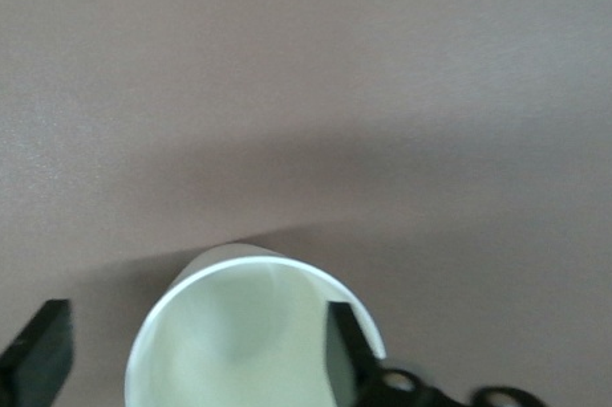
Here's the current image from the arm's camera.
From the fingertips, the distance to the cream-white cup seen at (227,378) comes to 0.066 m.
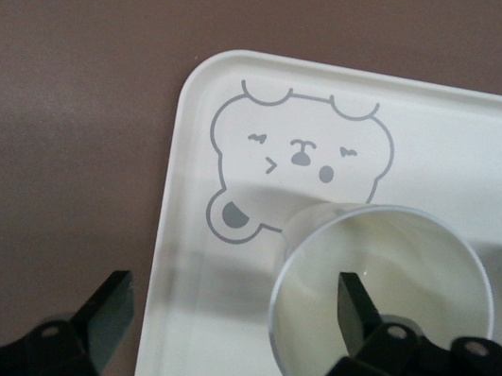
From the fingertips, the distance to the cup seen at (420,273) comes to 0.095 m.
